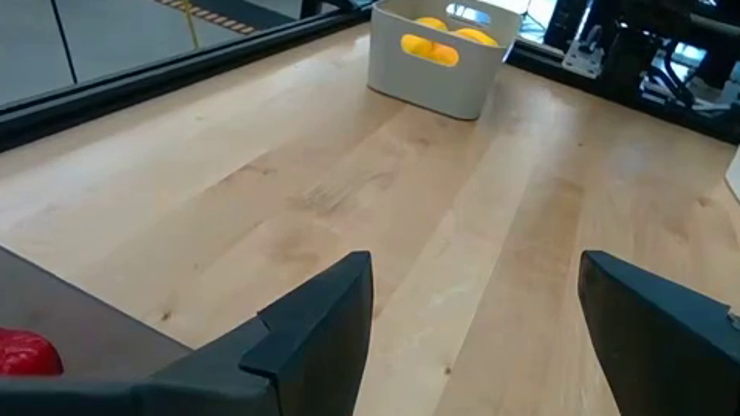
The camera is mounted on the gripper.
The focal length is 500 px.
Input: how much do i slide the jaws over and up or down so they're lined up on the yellow lemon at pixel 418,45
Output: 2.4 centimeters left, 2.7 centimeters up
Input: How much further along its pointing direction must the tool tip go to reach the level of the yellow lemon at pixel 418,45?
Output: 41.0 centimeters
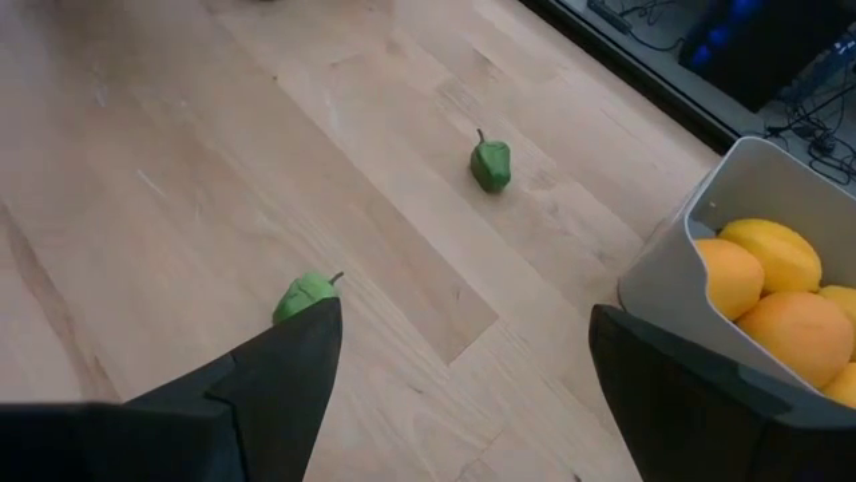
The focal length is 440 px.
Input: How much further along its pointing direction must the tool tip go to reach the level of the white basket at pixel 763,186?
Output: 21.2 centimeters
